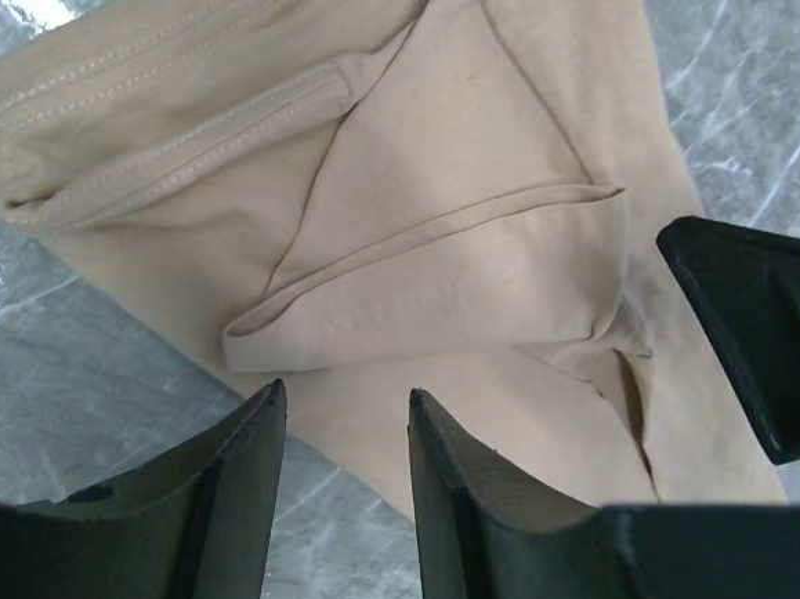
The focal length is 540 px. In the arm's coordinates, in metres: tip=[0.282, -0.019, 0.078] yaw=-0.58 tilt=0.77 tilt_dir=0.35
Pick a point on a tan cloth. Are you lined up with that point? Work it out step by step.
Tan cloth: at (368, 200)
Going straight down, the gripper lands at: (268, 339)
Error right in the image ≈ 0.041 m
Error up in the image ≈ 0.050 m
Image right, in the arm's axes = (cos(yaw), sin(yaw)) = (cos(-0.58), sin(-0.58)) = (0.836, -0.548)
Image up, in the arm's axes = (-sin(yaw), cos(yaw)) = (0.548, 0.836)
Move = error right × image right + error up × image up = 0.041 × (0.836, -0.548) + 0.050 × (0.548, 0.836) = (0.062, 0.019) m
Goal = tip + move = (0.282, -0.019) + (0.062, 0.019) = (0.344, 0.000) m
Distance to move = √(0.062² + 0.019²) = 0.065 m
Lined up (within 0.02 m)? 0.065 ≥ 0.02, so no
